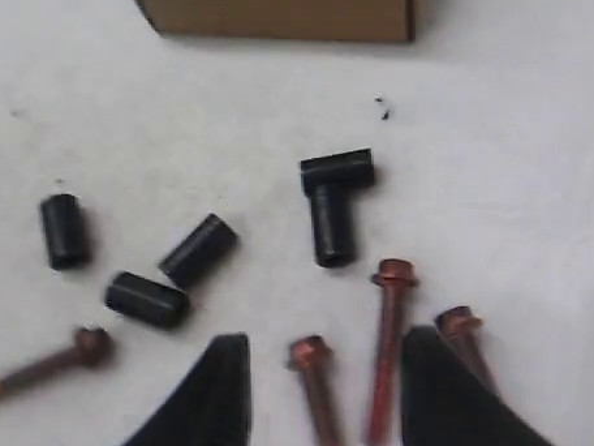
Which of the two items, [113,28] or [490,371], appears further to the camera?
[113,28]

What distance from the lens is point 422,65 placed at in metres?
0.298

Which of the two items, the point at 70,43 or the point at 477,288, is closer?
the point at 477,288

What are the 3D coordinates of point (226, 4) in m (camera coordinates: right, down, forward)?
(-0.035, -0.109, 0.313)

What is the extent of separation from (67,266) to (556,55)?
0.789 feet

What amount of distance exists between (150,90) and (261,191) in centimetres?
8.8

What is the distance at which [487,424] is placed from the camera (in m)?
0.083

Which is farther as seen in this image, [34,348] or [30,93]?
[30,93]

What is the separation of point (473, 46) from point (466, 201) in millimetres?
81

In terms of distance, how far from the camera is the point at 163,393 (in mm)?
262

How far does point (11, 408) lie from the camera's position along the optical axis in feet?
0.890

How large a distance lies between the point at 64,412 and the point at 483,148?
20.5 centimetres

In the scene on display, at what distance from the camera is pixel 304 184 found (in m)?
0.276

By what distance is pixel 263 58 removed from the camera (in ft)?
1.050

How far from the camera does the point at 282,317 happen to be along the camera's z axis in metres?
0.264

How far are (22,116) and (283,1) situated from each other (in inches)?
5.87

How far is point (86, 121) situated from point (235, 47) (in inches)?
3.32

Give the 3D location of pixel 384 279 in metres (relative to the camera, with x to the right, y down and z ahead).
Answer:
(0.035, 0.022, 0.255)

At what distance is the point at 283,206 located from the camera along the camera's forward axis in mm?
284

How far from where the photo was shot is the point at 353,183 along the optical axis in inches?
10.89

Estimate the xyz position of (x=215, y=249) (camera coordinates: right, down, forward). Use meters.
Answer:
(-0.035, 0.011, 0.278)
